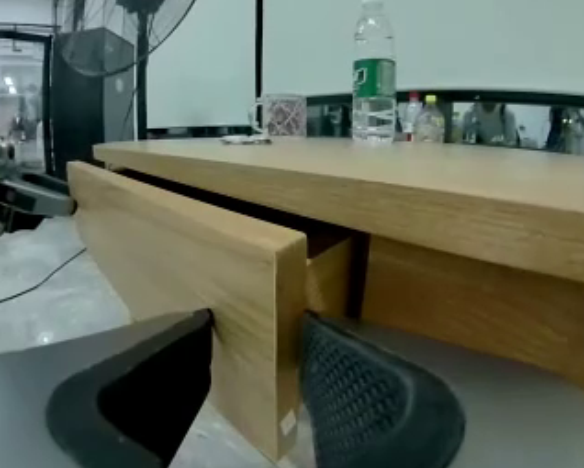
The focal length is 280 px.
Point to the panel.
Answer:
(177, 248)

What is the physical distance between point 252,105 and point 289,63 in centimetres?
31.7

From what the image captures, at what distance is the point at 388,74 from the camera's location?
344 millimetres

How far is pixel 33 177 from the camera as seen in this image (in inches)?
11.13

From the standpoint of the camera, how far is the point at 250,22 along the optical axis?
1209 mm

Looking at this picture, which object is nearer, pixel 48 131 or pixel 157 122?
pixel 48 131

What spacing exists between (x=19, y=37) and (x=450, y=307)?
6.289 ft

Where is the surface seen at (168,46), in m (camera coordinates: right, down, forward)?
(-0.973, -1.470, 1.750)

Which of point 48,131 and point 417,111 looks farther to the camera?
point 48,131

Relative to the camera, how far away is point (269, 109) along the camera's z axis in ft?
1.665

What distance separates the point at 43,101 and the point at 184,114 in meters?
0.957

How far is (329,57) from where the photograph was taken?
102.4cm

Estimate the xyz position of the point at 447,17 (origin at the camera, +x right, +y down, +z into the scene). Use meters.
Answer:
(0.553, -0.700, 0.713)

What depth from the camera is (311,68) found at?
1095mm

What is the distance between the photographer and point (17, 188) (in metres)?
0.245

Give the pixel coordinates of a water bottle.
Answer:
[371, 76]

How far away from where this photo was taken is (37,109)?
3.515ft

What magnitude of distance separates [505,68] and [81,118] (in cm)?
188.3

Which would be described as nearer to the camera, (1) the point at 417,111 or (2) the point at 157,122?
(1) the point at 417,111
